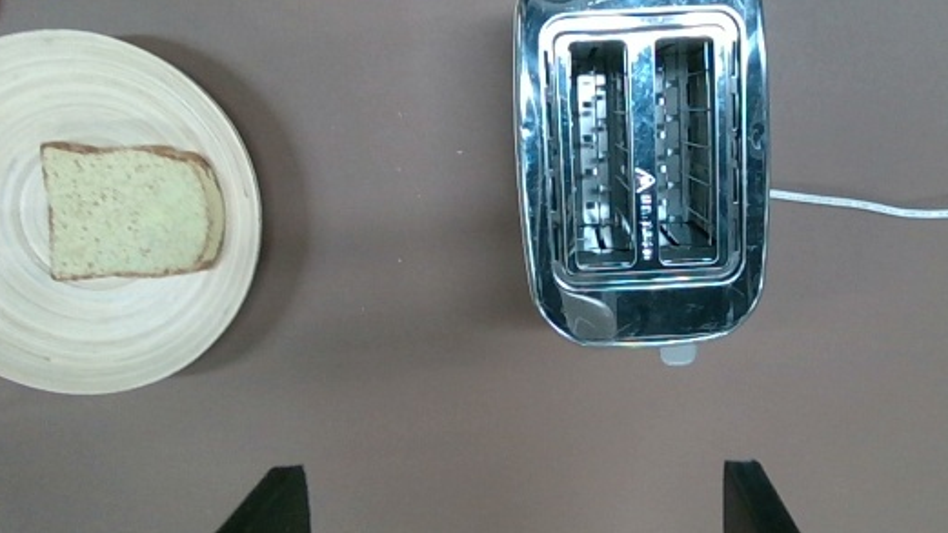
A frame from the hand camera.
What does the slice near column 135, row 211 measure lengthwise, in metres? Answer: About 0.15 metres.
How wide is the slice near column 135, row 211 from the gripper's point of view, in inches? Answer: That'd be about 4 inches.
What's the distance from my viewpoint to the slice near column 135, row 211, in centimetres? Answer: That's 60 centimetres.
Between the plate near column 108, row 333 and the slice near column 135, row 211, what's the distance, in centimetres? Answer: That's roughly 11 centimetres.
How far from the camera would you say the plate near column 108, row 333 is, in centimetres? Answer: I'd say 62 centimetres.
